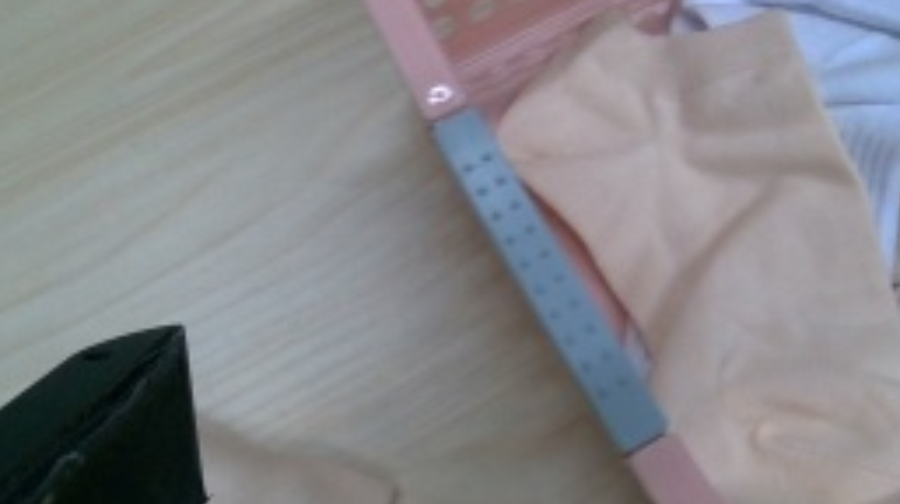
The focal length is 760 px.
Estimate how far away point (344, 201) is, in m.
0.25
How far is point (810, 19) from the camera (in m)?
0.23
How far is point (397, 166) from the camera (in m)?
0.25
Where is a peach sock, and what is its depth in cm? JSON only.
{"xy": [723, 267], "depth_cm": 21.8}
